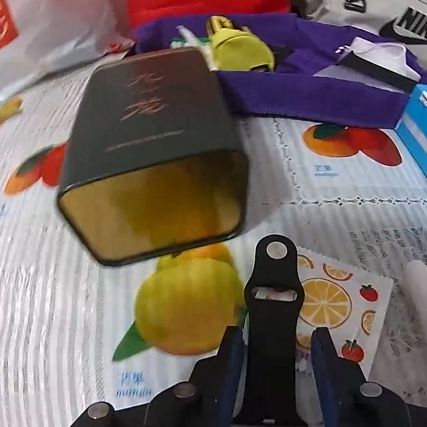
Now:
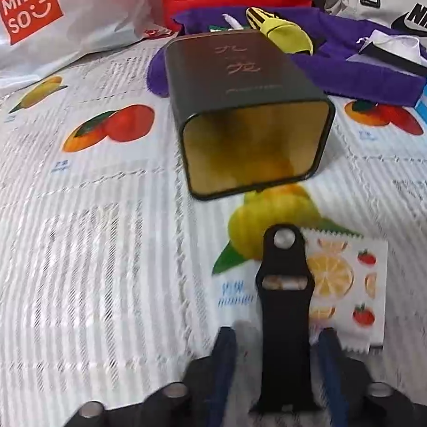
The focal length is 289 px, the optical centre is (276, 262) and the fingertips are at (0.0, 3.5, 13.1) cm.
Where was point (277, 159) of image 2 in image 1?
[201, 213]
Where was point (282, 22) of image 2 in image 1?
[236, 33]
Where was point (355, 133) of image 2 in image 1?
[311, 168]
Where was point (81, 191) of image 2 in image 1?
[11, 244]
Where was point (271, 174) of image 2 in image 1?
[193, 233]
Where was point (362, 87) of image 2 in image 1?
[329, 108]
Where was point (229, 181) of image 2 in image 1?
[143, 242]
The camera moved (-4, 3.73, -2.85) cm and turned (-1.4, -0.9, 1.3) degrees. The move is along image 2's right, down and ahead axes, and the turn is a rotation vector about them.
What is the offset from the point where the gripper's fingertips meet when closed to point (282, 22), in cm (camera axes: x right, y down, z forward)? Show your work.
In image 1: (236, 33)
Lens distortion: too large to triangulate
Depth by eye ≈ 20.1 cm
Right of the camera ≈ 0.6 cm
Down from the camera ≈ -22.5 cm
Offset = (right, down, depth) - fingertips = (0.6, -22.5, 20.1) - (0.0, 3.5, 13.1) = (0.6, -26.0, 7.0) cm
Between the fingers? no
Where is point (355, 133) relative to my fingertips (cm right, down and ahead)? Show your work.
In image 1: (311, 168)
Lens distortion: too large to triangulate
Depth by eye ≈ 21.5 cm
Right of the camera ≈ 6.5 cm
Down from the camera ≈ -10.6 cm
Offset = (right, down, depth) - fingertips = (6.5, -10.6, 21.5) - (0.0, 3.5, 13.1) = (6.5, -14.1, 8.4) cm
Between the fingers? no
